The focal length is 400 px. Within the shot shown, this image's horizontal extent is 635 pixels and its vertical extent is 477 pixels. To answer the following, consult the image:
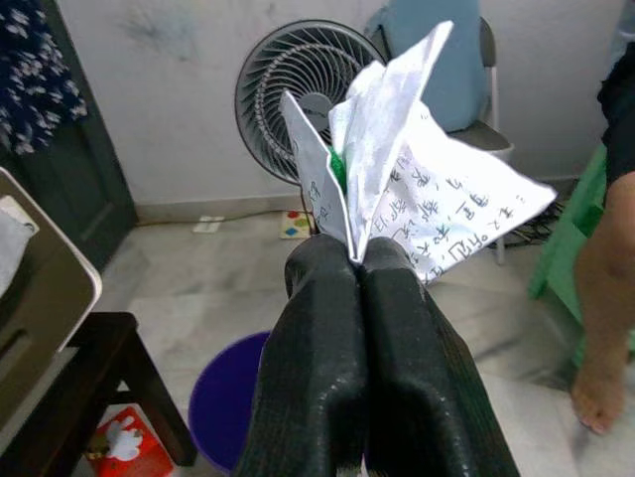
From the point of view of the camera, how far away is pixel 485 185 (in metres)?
0.110

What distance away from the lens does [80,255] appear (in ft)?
1.691

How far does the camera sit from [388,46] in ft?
3.979

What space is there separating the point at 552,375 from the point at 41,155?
141.7cm

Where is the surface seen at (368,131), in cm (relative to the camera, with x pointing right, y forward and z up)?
(1.3, 9.8, 2.6)

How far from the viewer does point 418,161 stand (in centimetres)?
11.0

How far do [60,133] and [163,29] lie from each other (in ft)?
1.453

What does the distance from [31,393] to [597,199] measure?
42.20 inches

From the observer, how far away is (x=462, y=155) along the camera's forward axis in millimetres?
113

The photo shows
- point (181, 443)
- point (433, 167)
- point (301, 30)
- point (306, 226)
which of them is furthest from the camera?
point (306, 226)

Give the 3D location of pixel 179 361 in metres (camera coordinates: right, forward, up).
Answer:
(-0.351, 1.027, -0.314)

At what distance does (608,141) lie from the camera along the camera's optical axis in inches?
29.51

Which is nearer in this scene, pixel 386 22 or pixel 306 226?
pixel 386 22

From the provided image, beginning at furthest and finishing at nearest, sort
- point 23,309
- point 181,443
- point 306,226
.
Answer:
point 306,226 → point 181,443 → point 23,309

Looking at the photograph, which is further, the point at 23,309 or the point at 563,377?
the point at 563,377

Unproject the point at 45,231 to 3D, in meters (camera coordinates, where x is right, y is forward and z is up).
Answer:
(-0.318, 0.471, 0.008)

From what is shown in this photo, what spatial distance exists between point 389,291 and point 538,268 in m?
1.186

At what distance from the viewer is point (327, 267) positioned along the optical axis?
0.073 metres

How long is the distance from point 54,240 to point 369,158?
0.505 metres

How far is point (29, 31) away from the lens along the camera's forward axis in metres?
0.996

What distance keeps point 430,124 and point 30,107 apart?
1.094m

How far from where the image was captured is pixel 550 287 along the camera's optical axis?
1141mm
